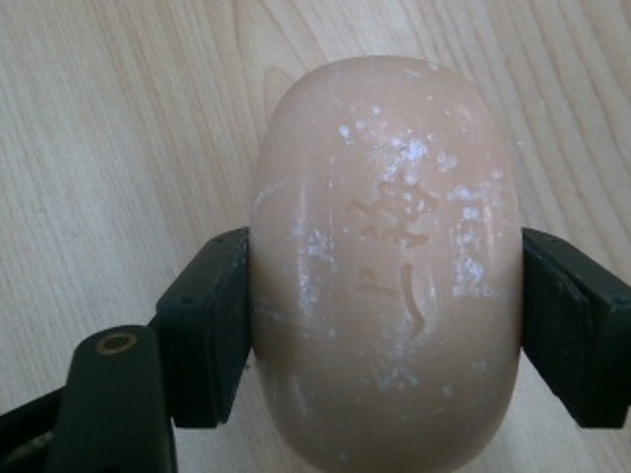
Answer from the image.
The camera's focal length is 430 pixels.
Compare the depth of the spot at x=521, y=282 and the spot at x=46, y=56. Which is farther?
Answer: The spot at x=46, y=56
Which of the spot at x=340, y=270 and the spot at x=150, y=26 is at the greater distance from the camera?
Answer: The spot at x=150, y=26
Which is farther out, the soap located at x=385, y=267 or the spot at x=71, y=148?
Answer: The spot at x=71, y=148
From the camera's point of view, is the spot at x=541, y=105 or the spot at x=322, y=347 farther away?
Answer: The spot at x=541, y=105
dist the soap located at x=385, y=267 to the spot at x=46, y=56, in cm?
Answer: 13.1 cm
